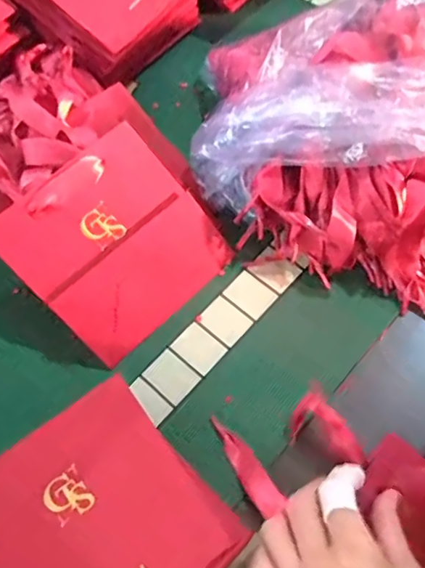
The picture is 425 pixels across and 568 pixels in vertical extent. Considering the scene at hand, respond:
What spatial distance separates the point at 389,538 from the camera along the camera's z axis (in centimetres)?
30.0

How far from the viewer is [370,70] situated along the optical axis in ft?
1.224

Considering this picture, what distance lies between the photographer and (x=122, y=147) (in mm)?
417

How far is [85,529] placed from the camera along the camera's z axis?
33.6 cm

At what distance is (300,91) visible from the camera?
1.230 ft

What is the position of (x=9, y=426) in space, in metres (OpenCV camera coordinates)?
(-0.151, 0.108, 0.402)

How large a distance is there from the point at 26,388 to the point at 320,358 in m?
0.321

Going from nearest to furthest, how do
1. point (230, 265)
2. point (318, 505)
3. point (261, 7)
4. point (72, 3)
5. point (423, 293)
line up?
point (318, 505), point (423, 293), point (230, 265), point (72, 3), point (261, 7)

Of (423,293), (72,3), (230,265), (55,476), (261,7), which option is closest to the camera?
(55,476)

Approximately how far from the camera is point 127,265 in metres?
0.419

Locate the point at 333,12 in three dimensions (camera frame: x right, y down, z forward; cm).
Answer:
(9.6, -21.4, 40.7)

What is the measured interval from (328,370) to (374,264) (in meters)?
0.214

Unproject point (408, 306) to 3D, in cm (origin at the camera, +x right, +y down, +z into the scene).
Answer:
(15.9, 1.8, 40.3)

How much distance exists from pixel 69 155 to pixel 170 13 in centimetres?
22.5

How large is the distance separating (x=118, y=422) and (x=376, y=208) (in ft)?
0.808

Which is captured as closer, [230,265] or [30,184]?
[30,184]

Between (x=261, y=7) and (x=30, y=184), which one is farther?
(x=261, y=7)

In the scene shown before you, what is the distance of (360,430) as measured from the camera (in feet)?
1.542

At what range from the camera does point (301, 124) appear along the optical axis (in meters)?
0.374

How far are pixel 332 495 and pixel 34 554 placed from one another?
189 millimetres

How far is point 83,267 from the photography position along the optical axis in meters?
0.408

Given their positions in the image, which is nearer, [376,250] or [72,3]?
[376,250]

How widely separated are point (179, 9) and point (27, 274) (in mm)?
328
